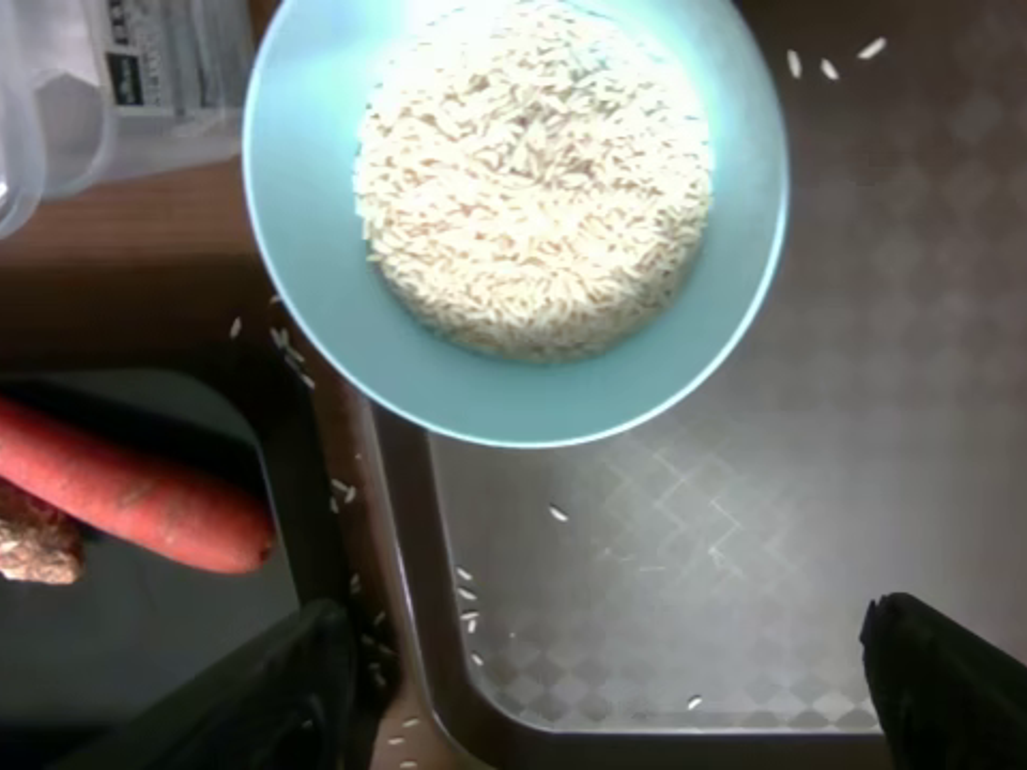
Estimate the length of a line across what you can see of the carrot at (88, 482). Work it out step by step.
Real span ≈ 2.4 cm
Edge pixels: (75, 516), (104, 442)
Span in the image = √((104 - 75)² + (516 - 442)²) = 79 px
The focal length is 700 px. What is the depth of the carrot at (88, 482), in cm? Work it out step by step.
Depth = focal length × real span / span in the image = 700 × 2.4 / 79 = 21.3 cm
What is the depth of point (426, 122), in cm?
17.6
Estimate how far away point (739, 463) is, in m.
0.22
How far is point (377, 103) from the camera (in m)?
0.17
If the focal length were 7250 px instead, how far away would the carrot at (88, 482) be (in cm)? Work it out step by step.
Depth = focal length × real span / span in the image = 7250 × 2.4 / 79 = 220.3 cm
